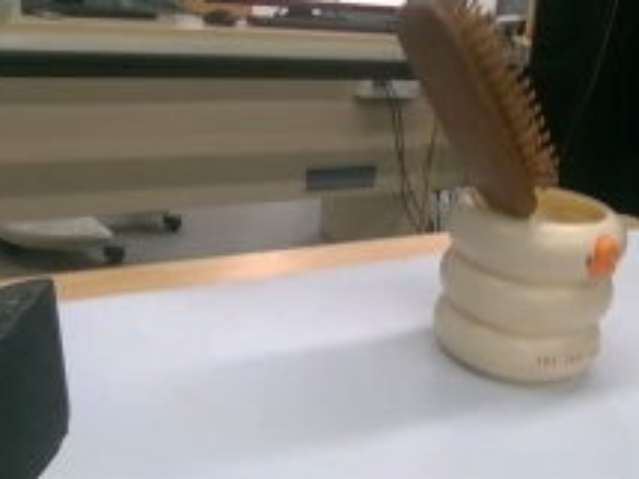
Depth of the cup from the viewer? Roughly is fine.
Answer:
36 cm
